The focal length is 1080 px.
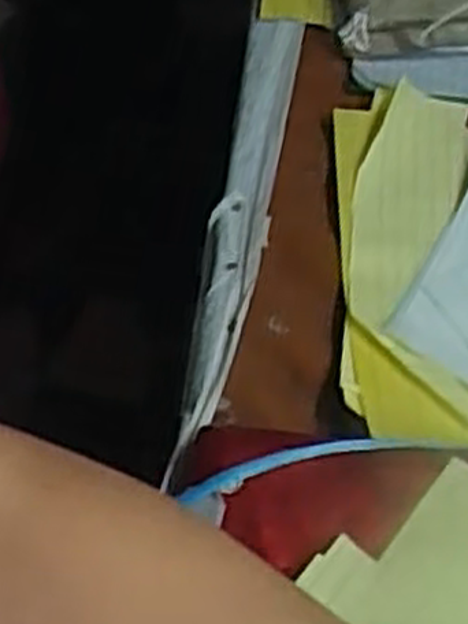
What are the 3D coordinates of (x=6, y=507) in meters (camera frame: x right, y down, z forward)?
(-0.061, 0.053, 0.286)

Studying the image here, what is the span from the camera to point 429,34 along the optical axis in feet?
2.083

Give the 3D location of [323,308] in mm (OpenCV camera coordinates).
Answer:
(43, -1, 517)

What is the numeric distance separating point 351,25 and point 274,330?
21.0 cm

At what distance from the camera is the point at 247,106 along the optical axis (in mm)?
601

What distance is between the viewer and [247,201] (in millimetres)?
558

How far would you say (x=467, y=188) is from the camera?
0.569 metres

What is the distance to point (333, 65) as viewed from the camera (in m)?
0.626

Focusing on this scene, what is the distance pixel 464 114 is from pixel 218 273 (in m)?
0.177

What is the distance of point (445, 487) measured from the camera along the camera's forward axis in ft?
1.419

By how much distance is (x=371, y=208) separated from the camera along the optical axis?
55.3 centimetres

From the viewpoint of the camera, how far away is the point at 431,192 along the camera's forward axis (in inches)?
22.23

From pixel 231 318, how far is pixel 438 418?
109 mm

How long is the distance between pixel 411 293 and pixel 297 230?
0.069m

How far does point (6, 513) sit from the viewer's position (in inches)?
11.23

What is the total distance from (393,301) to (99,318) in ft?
3.648

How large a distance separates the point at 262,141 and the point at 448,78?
0.118m

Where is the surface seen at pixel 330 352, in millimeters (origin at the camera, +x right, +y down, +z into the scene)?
(44, 19, 500)
